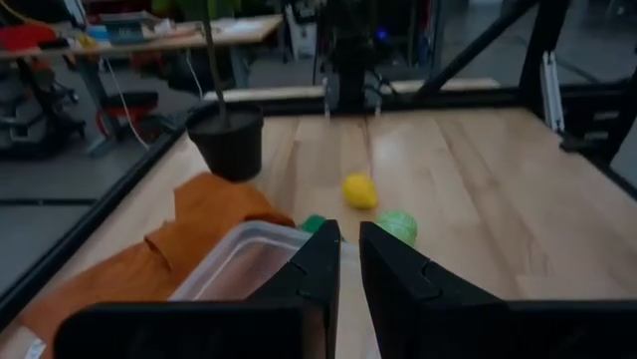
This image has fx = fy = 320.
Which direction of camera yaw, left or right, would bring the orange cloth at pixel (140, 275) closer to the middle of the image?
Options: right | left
left
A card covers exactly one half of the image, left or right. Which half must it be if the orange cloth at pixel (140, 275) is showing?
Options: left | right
right
